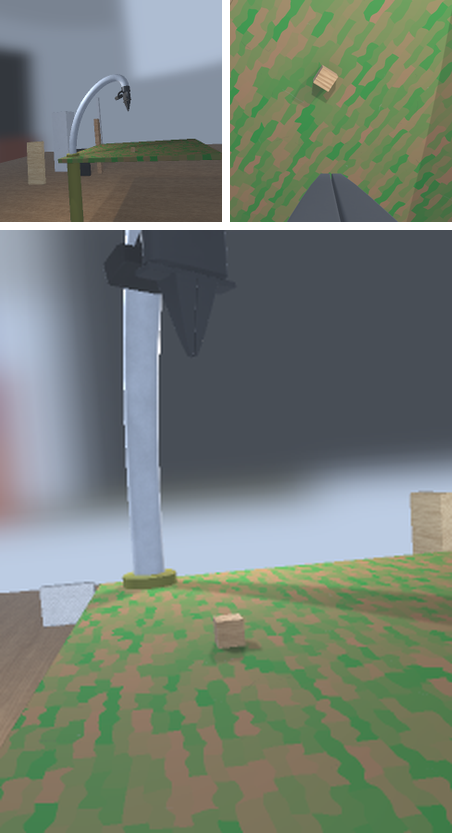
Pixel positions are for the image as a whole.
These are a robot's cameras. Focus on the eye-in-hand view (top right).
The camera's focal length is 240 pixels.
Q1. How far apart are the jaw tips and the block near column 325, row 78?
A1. 26 centimeters.

